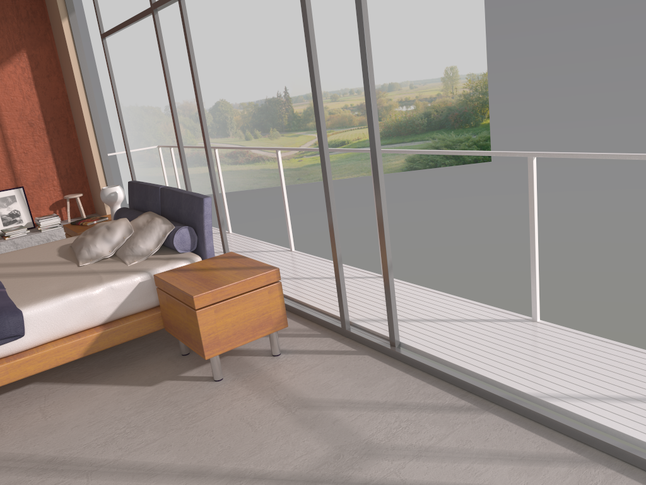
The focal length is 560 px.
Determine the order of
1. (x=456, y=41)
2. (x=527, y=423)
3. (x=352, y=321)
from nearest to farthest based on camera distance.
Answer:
(x=527, y=423) < (x=352, y=321) < (x=456, y=41)

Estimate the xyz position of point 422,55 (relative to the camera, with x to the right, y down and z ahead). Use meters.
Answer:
(4.04, -7.53, 22.59)

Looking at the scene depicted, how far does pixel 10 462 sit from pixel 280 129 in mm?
21780

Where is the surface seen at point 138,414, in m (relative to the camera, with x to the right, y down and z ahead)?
(-1.00, 0.93, 3.03)

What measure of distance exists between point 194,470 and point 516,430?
1.45m

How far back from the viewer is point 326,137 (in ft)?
10.8

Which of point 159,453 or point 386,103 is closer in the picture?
point 159,453

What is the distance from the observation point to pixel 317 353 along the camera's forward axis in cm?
346

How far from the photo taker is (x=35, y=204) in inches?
291

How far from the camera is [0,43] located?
272 inches

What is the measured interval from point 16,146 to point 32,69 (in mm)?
1013

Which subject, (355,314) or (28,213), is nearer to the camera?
(355,314)

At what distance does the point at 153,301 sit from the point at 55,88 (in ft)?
16.4

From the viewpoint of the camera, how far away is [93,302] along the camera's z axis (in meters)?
3.45

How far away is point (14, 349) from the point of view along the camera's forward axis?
3.23 m

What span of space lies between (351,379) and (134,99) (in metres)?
23.2

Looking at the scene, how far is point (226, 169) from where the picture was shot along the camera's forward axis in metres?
24.3

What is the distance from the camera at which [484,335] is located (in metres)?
3.25

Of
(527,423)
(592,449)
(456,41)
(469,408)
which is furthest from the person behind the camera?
(456,41)

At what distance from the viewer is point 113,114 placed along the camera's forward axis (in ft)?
78.5

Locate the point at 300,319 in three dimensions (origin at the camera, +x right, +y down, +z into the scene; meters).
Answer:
(-0.16, 0.55, 4.01)

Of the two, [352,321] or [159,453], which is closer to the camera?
[159,453]

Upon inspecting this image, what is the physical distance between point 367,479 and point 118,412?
4.98 ft
